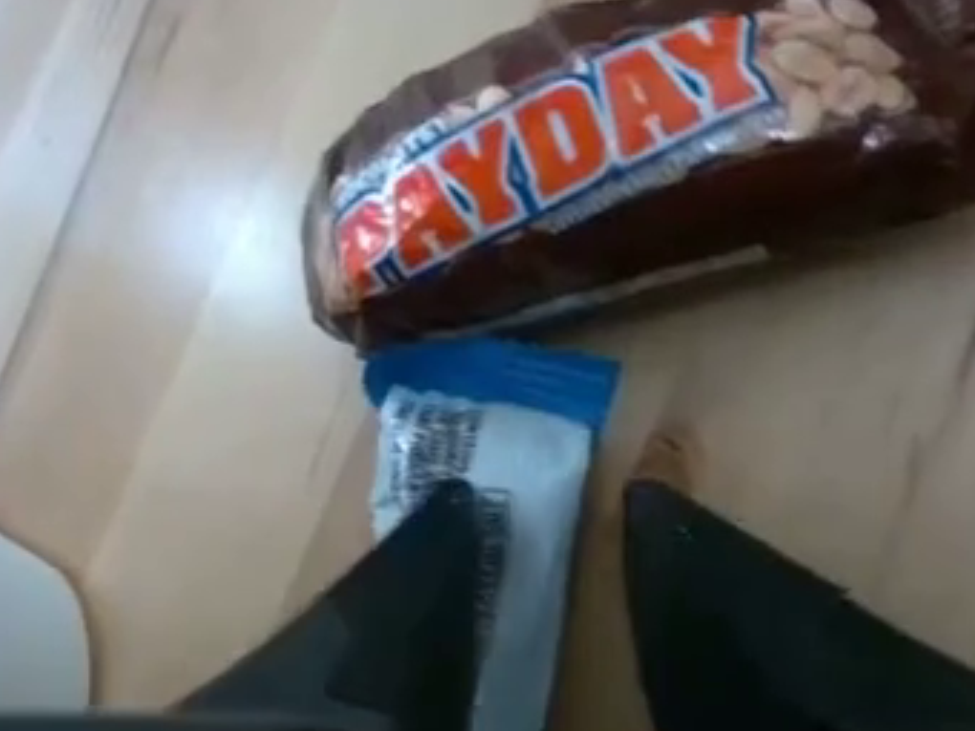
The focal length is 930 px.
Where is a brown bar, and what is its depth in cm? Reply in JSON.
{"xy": [744, 116], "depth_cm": 9.8}
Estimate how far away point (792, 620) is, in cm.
7.1
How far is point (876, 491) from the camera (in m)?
0.103
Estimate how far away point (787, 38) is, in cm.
10.0
